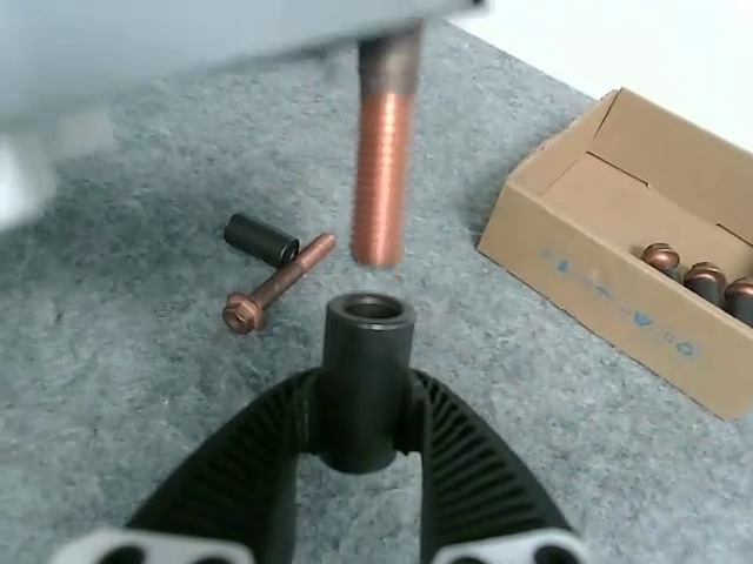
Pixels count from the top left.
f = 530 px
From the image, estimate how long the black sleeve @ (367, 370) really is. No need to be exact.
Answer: 39mm.
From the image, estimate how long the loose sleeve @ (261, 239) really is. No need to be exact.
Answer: 37mm.
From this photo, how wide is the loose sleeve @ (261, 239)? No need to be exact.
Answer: Looks like 18mm.
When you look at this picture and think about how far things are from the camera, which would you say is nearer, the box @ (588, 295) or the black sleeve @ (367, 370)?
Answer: The black sleeve, by the look of it.
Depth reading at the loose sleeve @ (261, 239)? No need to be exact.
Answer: Looks like 262mm.
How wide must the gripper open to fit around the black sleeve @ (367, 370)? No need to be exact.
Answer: I'd estimate 16mm.
